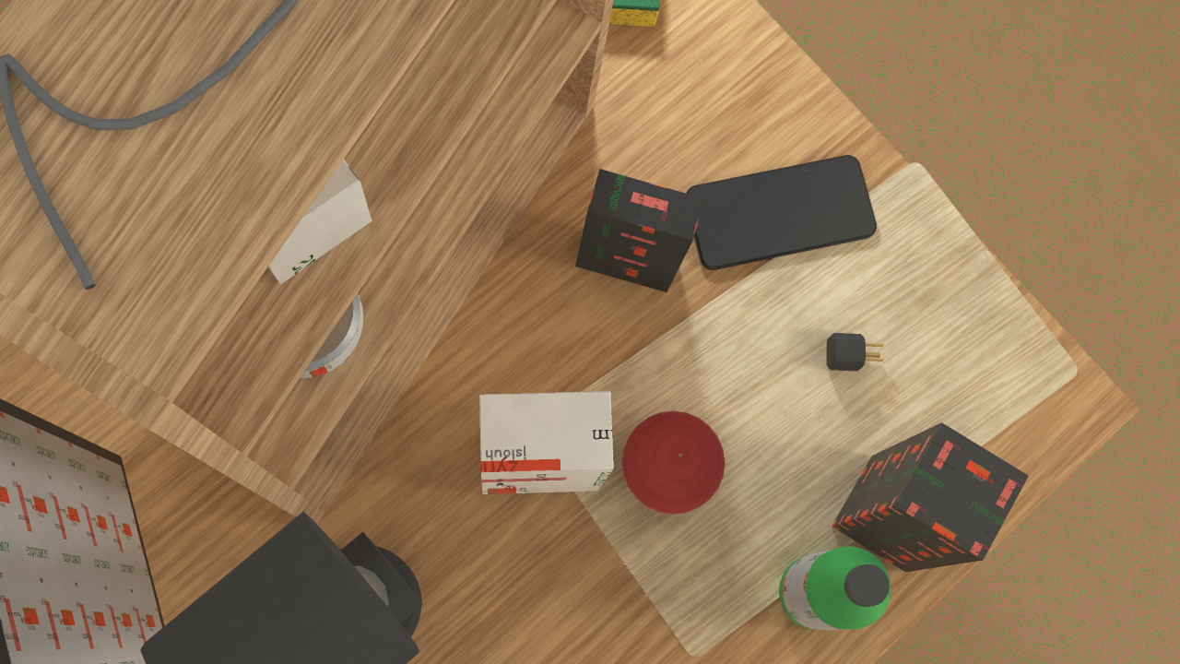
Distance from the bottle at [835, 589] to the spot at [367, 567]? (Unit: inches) 13.6
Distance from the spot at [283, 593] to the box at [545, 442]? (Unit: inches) 20.8
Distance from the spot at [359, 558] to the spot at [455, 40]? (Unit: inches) 15.9
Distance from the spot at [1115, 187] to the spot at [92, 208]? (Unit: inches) 66.8
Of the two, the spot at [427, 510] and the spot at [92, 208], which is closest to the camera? spot at [92, 208]
